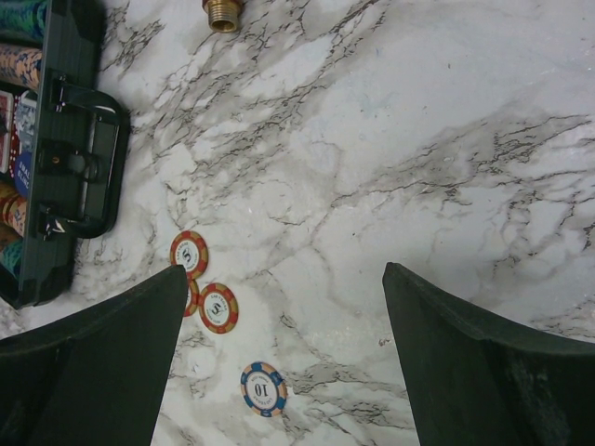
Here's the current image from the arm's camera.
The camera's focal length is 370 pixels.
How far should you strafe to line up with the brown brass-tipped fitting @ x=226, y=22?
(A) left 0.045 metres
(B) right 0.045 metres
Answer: (A)
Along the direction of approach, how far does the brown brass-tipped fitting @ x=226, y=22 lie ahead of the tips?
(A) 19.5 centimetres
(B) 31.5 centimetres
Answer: (A)
